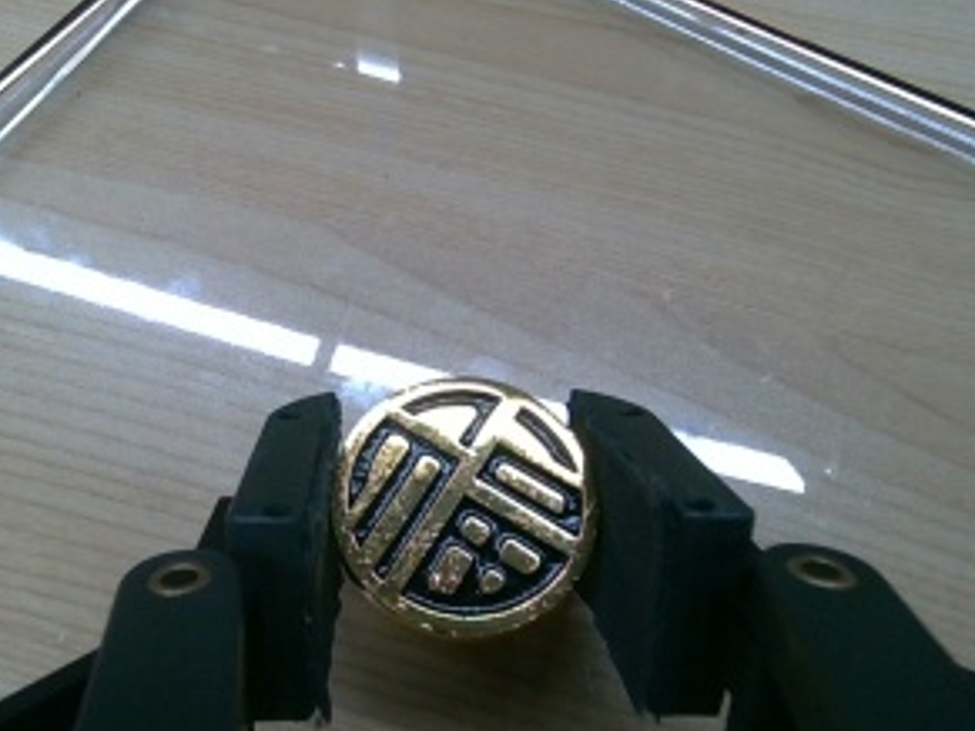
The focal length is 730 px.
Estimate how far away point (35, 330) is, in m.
0.132
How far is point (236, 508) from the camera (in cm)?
7.5
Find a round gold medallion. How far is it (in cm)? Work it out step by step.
Location: (464, 504)
Edges: (462, 380), (462, 635)
Size in pixels = 635 - 380 = 255 px
Actual size ~ 3.1 cm
Distance from the camera = focal length * actual size / size in pixels = 730 * 3.1 / 255 = 8.9 cm
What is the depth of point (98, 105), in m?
0.153
